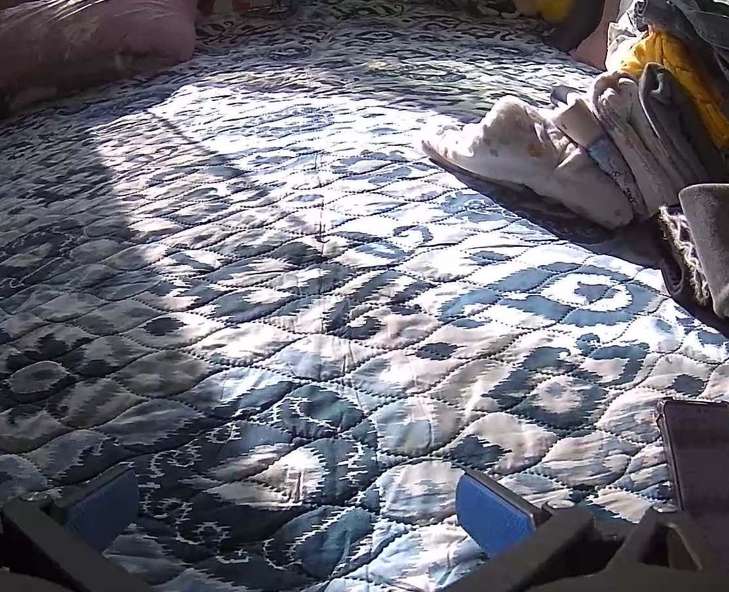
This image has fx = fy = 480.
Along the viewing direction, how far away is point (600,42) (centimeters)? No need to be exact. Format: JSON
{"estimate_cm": 113}
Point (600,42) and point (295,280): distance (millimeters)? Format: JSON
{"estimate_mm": 1265}
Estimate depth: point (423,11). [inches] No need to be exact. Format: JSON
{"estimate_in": 60}
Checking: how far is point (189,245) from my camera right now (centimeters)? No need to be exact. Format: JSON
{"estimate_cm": 46}
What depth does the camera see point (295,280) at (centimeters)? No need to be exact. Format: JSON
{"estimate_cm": 42}
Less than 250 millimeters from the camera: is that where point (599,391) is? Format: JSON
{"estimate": false}
